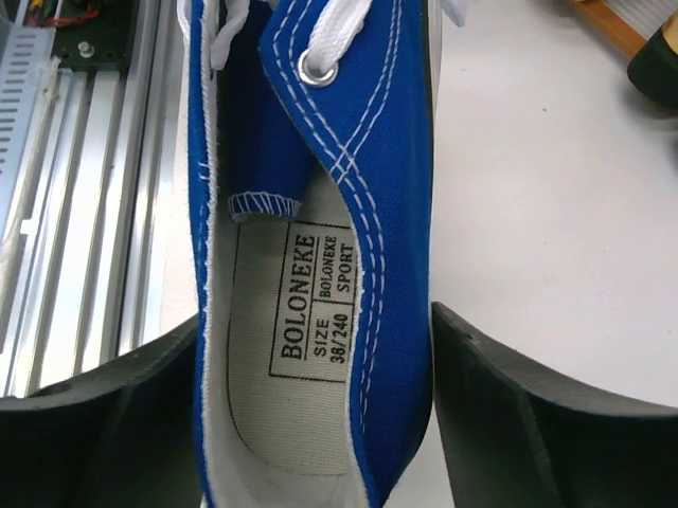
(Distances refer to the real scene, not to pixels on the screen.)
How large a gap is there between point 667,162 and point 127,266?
481mm

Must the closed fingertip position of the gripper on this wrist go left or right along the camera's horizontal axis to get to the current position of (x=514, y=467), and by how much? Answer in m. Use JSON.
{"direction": "right", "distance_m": 0.037}

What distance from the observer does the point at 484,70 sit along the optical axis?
40.6 centimetres

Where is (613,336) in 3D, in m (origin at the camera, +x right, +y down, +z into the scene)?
(0.213, 0.061, 0.318)

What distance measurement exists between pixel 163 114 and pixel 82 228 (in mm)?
125

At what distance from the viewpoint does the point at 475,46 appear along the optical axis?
0.416 meters

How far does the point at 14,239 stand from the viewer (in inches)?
12.96

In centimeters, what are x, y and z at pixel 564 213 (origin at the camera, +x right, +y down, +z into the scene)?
(19.3, -3.8, 35.3)

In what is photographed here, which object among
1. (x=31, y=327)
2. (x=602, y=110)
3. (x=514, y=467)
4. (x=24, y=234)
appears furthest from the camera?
(x=602, y=110)

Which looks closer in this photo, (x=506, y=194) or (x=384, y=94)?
(x=384, y=94)

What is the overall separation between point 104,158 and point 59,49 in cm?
13.1

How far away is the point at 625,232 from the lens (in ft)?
1.143

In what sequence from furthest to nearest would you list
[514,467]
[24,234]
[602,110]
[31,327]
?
1. [602,110]
2. [24,234]
3. [31,327]
4. [514,467]

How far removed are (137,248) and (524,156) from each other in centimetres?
34.5

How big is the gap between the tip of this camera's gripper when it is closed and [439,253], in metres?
0.208

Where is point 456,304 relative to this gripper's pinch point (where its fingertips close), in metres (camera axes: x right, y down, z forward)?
(0.095, 0.016, 0.174)

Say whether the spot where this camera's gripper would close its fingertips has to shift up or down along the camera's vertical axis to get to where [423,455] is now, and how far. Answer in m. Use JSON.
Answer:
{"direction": "down", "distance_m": 0.117}

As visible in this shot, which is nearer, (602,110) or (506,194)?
(506,194)

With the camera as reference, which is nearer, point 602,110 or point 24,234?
point 24,234

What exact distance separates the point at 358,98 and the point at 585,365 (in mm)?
305

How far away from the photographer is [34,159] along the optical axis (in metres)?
0.355

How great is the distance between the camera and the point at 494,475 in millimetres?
86

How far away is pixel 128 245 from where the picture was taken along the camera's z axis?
13.30 inches

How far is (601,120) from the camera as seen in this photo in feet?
1.274

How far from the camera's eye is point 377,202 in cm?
9.4

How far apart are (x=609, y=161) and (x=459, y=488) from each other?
0.370 meters

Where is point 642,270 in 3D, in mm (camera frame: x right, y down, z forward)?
(249, 11, 337)
